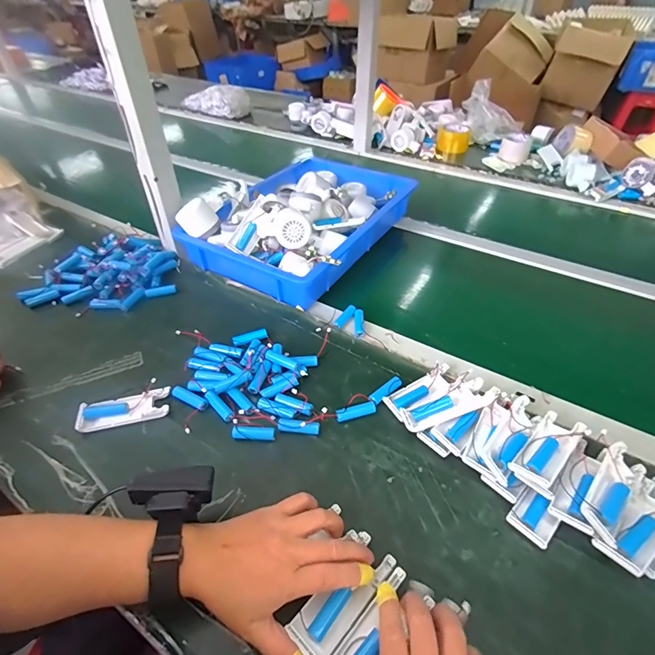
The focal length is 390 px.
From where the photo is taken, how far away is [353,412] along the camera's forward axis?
0.481m

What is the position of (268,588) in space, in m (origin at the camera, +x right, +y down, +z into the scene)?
(-0.048, 0.212, 0.318)

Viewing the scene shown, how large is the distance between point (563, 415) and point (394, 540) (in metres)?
0.264

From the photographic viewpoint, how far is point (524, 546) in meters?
0.377

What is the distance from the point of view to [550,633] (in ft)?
1.081

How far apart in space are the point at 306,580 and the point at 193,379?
28.7 centimetres

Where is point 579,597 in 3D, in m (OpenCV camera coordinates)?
(0.224, 0.240, 0.348)

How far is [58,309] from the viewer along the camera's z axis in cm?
63.8

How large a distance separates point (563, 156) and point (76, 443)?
122.2cm

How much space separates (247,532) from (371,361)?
0.282 metres

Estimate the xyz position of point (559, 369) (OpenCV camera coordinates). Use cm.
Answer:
(39.9, 7.2, 67.3)

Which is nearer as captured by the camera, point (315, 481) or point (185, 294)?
point (315, 481)

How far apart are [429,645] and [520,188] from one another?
0.998 m

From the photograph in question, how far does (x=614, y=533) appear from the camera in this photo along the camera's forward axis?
1.193 ft

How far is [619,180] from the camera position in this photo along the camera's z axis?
35.92 inches

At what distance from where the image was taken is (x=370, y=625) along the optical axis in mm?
322

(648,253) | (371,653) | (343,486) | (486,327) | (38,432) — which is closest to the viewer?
(371,653)

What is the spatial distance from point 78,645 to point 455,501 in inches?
31.17

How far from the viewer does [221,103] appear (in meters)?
1.338

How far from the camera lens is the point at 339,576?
0.325m

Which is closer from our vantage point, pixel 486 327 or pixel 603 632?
pixel 603 632

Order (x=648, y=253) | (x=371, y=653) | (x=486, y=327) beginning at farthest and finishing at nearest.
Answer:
1. (x=648, y=253)
2. (x=486, y=327)
3. (x=371, y=653)
